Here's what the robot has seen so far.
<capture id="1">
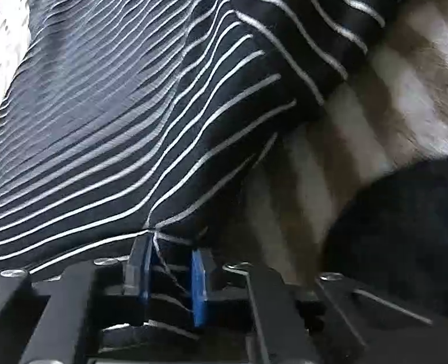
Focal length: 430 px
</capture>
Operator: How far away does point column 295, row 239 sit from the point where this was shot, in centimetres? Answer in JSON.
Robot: {"answer_cm": 14.4}
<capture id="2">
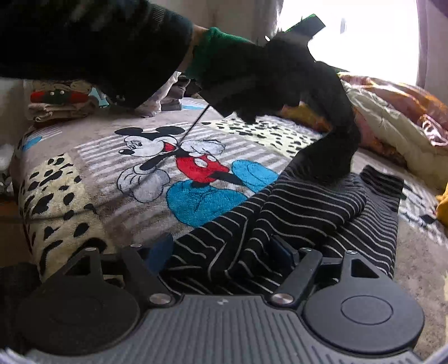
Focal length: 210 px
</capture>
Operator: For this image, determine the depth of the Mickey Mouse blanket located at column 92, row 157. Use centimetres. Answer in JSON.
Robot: {"answer_cm": 29.1}
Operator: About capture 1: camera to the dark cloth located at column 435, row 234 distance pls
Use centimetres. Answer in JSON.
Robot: {"answer_cm": 11.2}
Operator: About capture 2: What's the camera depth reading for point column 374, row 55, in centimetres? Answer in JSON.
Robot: {"answer_cm": 107.0}
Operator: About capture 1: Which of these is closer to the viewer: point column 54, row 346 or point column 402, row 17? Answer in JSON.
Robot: {"answer": "point column 54, row 346"}
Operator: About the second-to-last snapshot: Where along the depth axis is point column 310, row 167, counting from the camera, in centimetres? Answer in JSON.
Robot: {"answer_cm": 14.6}
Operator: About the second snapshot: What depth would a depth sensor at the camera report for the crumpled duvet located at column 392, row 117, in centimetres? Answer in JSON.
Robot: {"answer_cm": 51.3}
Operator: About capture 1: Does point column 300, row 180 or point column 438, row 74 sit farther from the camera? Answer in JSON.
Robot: {"answer": "point column 300, row 180"}
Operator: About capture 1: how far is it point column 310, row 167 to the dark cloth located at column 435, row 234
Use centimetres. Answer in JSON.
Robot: {"answer_cm": 5.1}
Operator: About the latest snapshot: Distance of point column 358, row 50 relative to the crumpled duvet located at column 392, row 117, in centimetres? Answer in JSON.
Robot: {"answer_cm": 121.0}
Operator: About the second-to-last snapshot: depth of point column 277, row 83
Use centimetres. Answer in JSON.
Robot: {"answer_cm": 13.2}
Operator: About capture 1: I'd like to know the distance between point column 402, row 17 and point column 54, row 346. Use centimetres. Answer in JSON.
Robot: {"answer_cm": 14.3}
